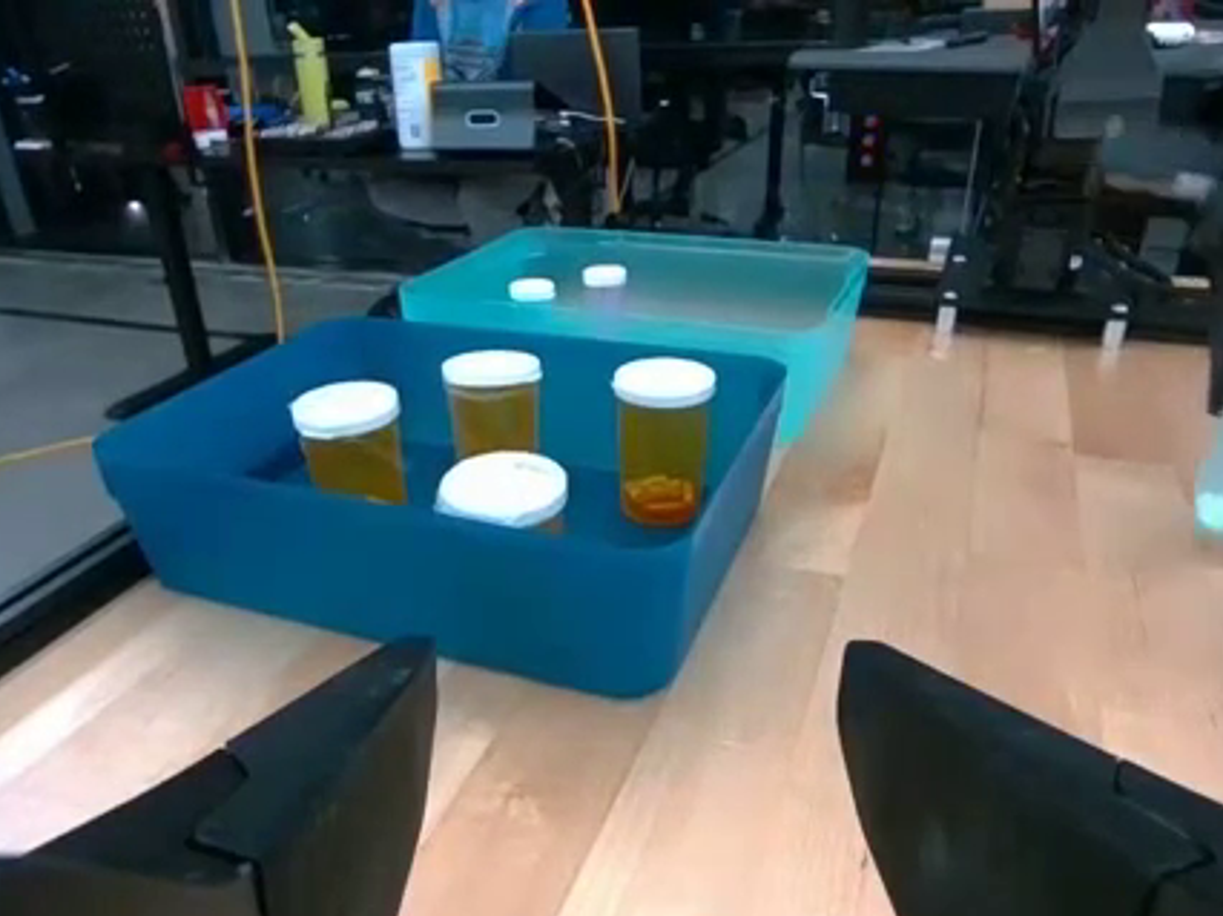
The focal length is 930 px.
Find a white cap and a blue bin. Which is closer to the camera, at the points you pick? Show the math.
White cap: pixel (351, 406), depth ~ 39.4 cm
Blue bin: pixel (567, 607), depth ~ 31.0 cm
Comparison: 31.0 < 39.4
Answer: blue bin
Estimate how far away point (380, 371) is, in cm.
51.3
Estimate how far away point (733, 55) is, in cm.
241.2
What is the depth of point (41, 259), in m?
4.142
